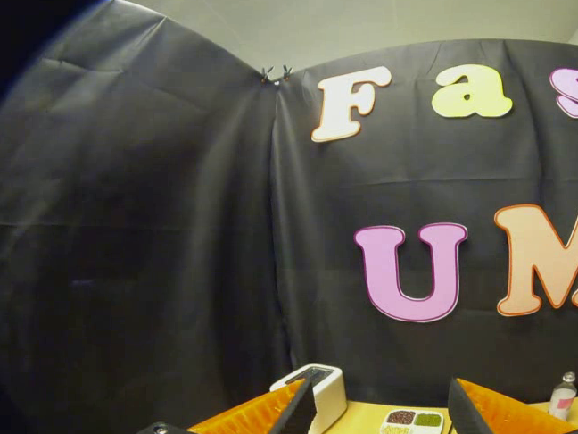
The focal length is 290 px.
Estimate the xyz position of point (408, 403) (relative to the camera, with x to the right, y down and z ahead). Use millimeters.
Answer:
(307, 616, 608)

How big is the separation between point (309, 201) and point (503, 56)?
83.3 cm

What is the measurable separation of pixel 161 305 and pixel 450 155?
817mm

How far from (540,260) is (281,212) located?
0.77 meters

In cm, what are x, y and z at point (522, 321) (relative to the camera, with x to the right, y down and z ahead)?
(54.8, 28.0, 47.1)

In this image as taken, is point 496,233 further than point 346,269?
No

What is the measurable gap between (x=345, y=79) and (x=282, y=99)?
0.27 metres

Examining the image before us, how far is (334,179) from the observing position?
0.84 meters

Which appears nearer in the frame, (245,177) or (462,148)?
(462,148)

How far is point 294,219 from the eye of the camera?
91.0 centimetres

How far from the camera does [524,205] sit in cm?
51.0

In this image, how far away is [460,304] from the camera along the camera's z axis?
57.8 centimetres

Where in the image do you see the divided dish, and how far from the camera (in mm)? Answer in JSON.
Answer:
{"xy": [412, 425], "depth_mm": 473}

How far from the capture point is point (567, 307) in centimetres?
40.0

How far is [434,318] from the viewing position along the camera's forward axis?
2.007 feet

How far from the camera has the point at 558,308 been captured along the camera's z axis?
41.5cm

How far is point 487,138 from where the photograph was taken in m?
0.59
